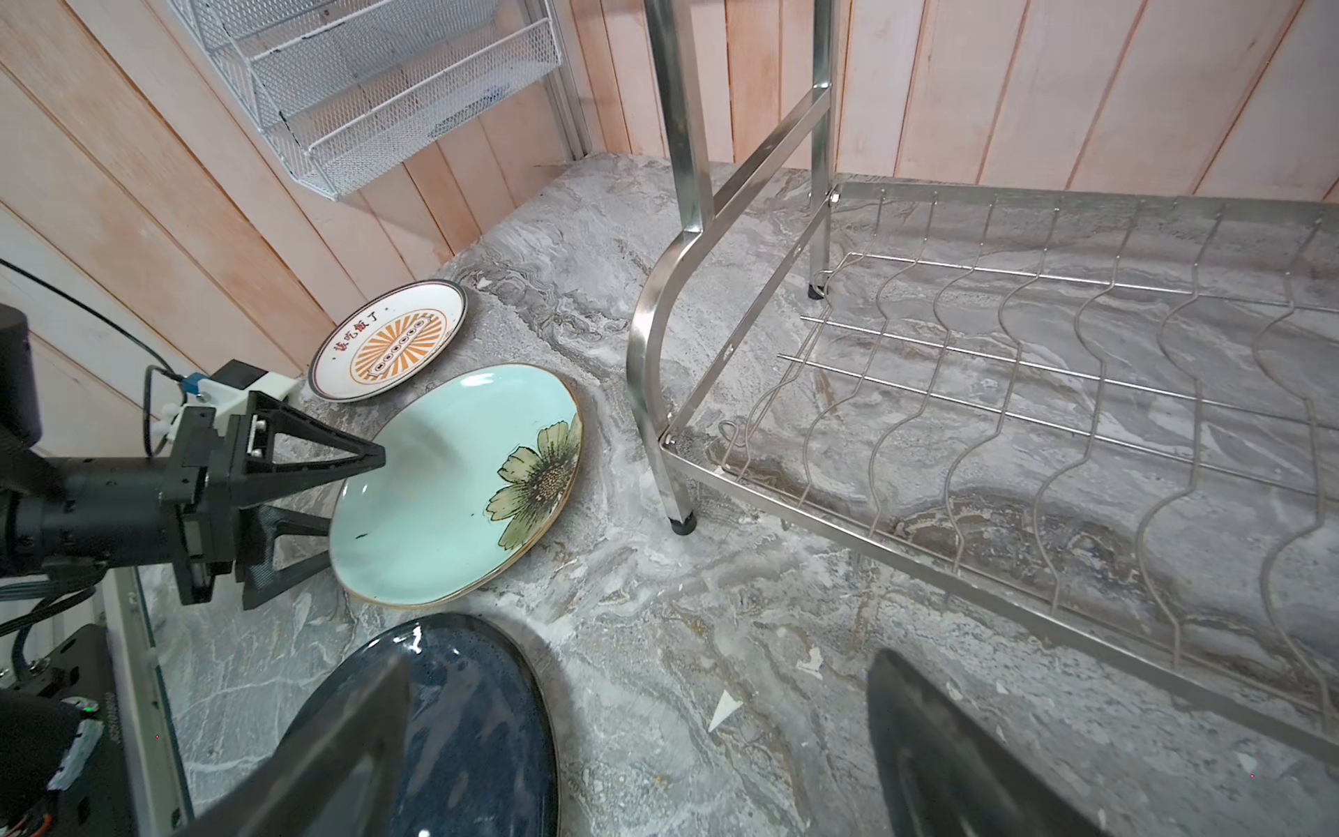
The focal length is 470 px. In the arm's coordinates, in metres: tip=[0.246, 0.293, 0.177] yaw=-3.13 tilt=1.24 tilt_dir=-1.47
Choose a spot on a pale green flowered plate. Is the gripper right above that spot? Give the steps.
Pale green flowered plate: pixel (448, 492)
Spot straight below the gripper: (727, 793)
Offset right in the picture ≈ -0.186 m
Offset up in the picture ≈ 0.178 m
Picture right, in the arm's axes = (cos(yaw), sin(yaw)) = (cos(-3.13), sin(-3.13)) = (-1.000, -0.012)
Picture up, in the arm's axes = (-sin(yaw), cos(yaw)) = (0.012, -1.000)
Move = offset right × picture right + offset up × picture up = -0.186 × (-1.000, -0.012) + 0.178 × (0.012, -1.000) = (0.188, -0.176) m
Goal = tip + move = (0.246, 0.293) + (0.188, -0.176) = (0.434, 0.117) m
Distance to move = √(0.188² + (-0.176)²) = 0.258 m
Lined up (within 0.02 m)? 0.258 ≥ 0.02, so no
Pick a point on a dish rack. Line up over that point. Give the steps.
Dish rack: pixel (642, 363)
Spot straight below the gripper: (727, 793)
Offset right in the picture ≈ -0.004 m
Offset up in the picture ≈ 0.131 m
Picture right, in the arm's axes = (cos(yaw), sin(yaw)) = (cos(-3.13), sin(-3.13)) = (-1.000, -0.012)
Picture up, in the arm's axes = (-sin(yaw), cos(yaw)) = (0.012, -1.000)
Move = offset right × picture right + offset up × picture up = -0.004 × (-1.000, -0.012) + 0.131 × (0.012, -1.000) = (0.006, -0.131) m
Goal = tip + move = (0.246, 0.293) + (0.006, -0.131) = (0.252, 0.162) m
Distance to move = √(0.006² + (-0.131)²) = 0.131 m
Lined up before the move (within 0.02 m)? 0.131 ≥ 0.02, so no
